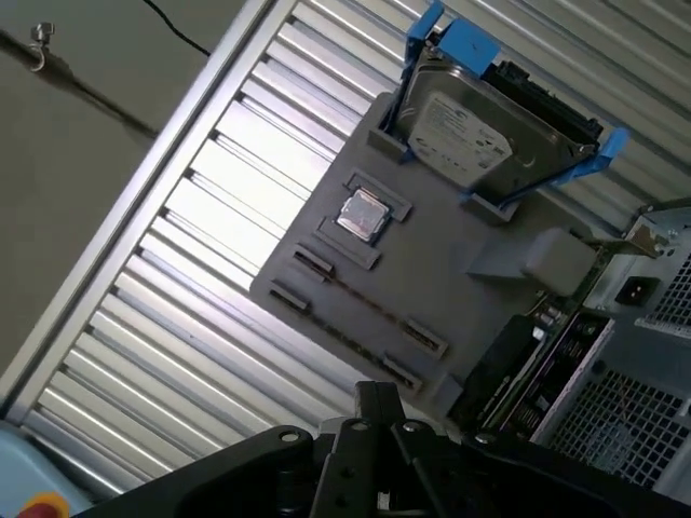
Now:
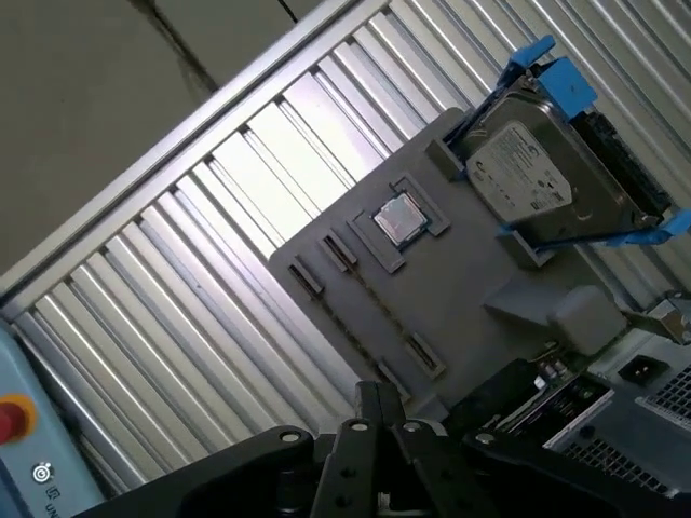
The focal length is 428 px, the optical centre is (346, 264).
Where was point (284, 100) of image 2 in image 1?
[220, 134]
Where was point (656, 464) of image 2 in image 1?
[667, 380]
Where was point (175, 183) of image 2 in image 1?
[139, 244]
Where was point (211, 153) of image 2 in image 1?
[164, 206]
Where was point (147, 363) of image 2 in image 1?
[162, 424]
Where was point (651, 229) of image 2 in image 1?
[591, 157]
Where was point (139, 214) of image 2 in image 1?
[113, 283]
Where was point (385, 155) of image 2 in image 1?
[332, 158]
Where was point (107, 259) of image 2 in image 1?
[95, 336]
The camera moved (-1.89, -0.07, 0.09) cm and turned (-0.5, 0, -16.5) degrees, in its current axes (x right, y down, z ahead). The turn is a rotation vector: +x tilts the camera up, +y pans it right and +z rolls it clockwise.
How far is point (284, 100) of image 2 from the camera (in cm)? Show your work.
In image 1: (220, 134)
Lens distortion: small
Without the rotation = (220, 134) rotated by (0.5, 0, 16.5) degrees = (262, 99)
Parallax in x = 262 − 284 = -22 px
Pixels from centre = 262 − 346 = -84 px
Depth = (focal length × move right − pixels from centre × move ahead) / parallax = (428 × (-1.89) − (-84) × 0.09) / (-22) = (-808.92 − (-7.56)) / (-22) = -801.36 / (-22) = 36.4 cm
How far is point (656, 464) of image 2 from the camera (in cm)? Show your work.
In image 1: (667, 380)
Lens distortion: small
Without the rotation = (667, 380) rotated by (0.5, 0, 16.5) degrees = (620, 462)
Parallax in x = 620 − 656 = -36 px
Pixels from centre = 620 − 346 = 274 px
Depth = (focal length × move right − pixels from centre × move ahead) / parallax = (428 × (-1.89) − 274 × 0.09) / (-36) = (-808.92 − 24.66) / (-36) = -833.58 / (-36) = 23.2 cm
